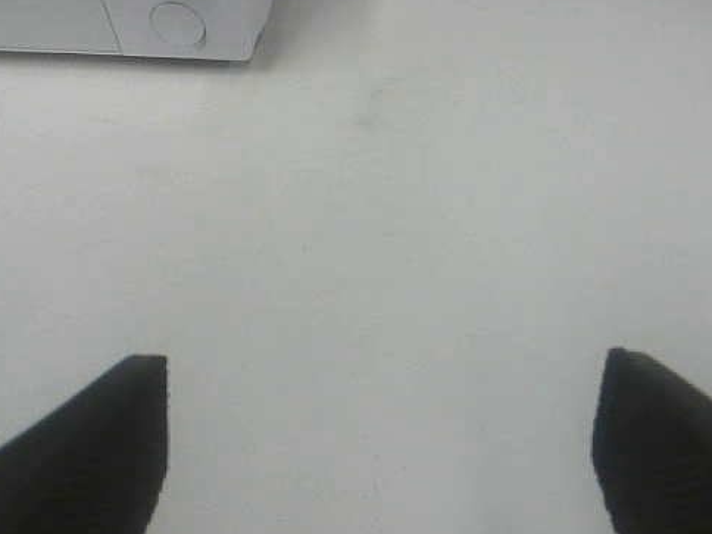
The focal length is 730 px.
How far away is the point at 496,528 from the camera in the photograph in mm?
341

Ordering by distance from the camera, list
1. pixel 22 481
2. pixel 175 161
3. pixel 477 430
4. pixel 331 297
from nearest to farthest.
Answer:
pixel 22 481 → pixel 477 430 → pixel 331 297 → pixel 175 161

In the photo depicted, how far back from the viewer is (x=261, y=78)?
52.7cm

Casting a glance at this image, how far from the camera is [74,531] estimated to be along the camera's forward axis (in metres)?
0.09

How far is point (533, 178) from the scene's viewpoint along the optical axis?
463mm

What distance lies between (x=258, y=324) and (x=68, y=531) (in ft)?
1.05

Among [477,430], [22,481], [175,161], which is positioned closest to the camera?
[22,481]

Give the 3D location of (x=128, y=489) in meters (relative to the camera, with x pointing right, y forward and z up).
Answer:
(-0.031, 0.105, -0.030)

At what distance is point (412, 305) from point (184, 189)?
16.7 cm

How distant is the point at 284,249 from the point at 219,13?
17.2 centimetres

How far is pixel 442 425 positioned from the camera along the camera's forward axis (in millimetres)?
370

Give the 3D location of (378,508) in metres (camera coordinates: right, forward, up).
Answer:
(0.011, 0.349, -0.111)

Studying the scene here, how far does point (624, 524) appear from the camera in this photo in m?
0.11

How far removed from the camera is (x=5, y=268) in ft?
1.43

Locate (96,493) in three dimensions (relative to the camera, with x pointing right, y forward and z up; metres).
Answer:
(-0.032, 0.095, -0.028)

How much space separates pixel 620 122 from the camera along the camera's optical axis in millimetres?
489

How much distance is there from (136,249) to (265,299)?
8.7 cm

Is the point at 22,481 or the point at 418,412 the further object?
the point at 418,412

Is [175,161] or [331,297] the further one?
[175,161]

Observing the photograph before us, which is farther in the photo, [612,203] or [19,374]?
[612,203]

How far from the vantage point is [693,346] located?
390 millimetres

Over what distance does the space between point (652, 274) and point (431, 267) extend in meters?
0.13

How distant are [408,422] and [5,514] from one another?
1.004ft
